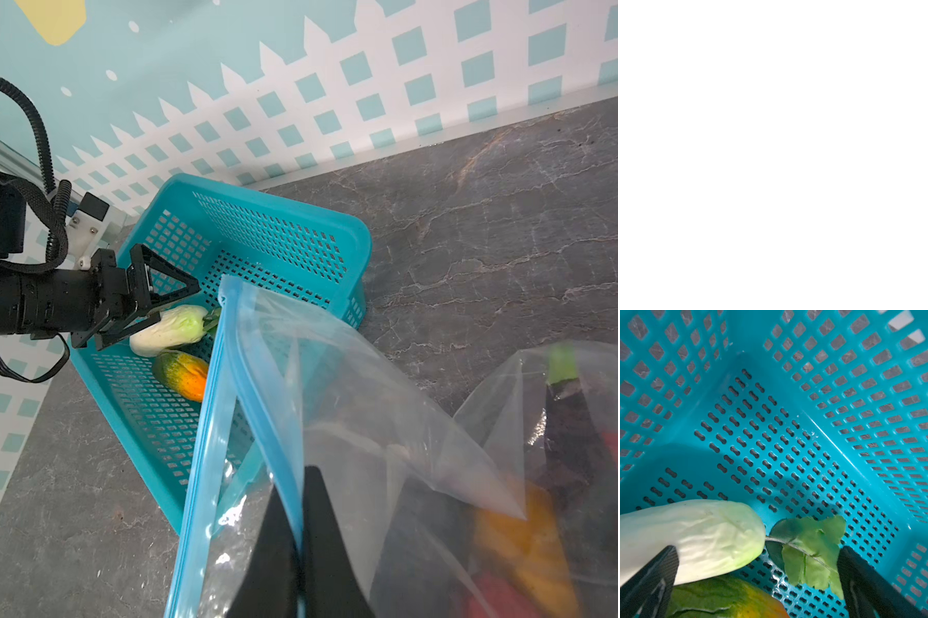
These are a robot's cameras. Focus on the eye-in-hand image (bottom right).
Between the white-green cabbage at pixel (656, 545) and the point at (921, 425), how much farther out is the latter? Tell me briefly.
The point at (921, 425) is farther by 2.6 cm.
Between the green leaf at pixel (808, 547) and the point at (915, 493), how much farther out is the latter? Tell me briefly.
The point at (915, 493) is farther by 4.8 cm.
Between the point at (665, 372) and the point at (648, 459), how much farther out is the latter? Tell me briefly.
The point at (648, 459) is farther by 3.4 cm.
Between the point at (903, 321) and the point at (822, 561), how much farther out is the latter? Tell me briefly.
The point at (822, 561) is farther by 5.6 cm.
From where this photo was taken, how far away is the point at (669, 509)? Tell me briefly.
Looks like 11.1 cm.
